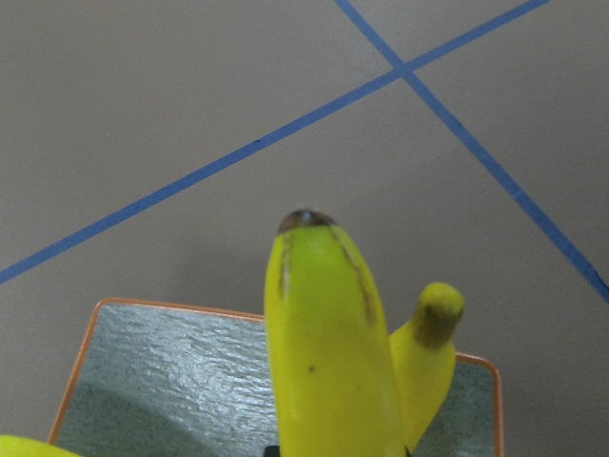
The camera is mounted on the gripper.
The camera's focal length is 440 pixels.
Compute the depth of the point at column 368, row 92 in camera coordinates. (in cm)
36.5
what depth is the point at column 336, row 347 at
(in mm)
144
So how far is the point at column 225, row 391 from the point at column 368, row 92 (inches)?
10.2
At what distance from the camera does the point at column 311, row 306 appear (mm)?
150
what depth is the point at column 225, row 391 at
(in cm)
21.9
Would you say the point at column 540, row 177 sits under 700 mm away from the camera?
Yes.
